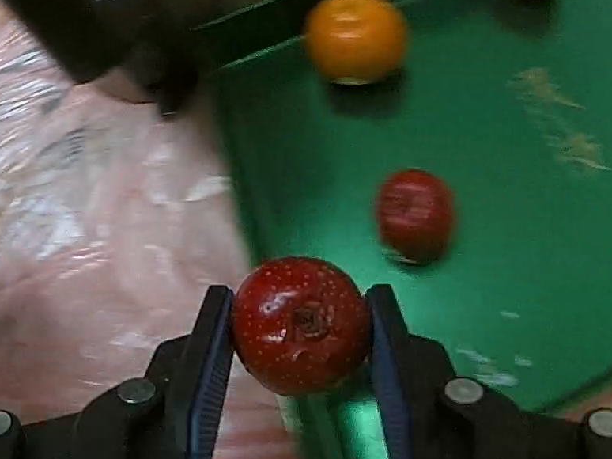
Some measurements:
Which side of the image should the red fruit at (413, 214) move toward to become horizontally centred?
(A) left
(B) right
A
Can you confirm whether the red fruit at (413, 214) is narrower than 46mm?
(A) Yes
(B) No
A
